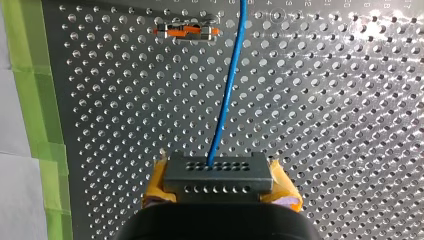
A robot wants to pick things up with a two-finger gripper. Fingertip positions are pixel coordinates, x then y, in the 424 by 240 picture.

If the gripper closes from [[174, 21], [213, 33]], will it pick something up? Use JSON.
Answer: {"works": false, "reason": "too_narrow"}

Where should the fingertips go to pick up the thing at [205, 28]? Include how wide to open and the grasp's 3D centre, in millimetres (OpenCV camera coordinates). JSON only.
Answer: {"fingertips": [[193, 5], [193, 54]], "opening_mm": 32, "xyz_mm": [-13, -66, 205]}

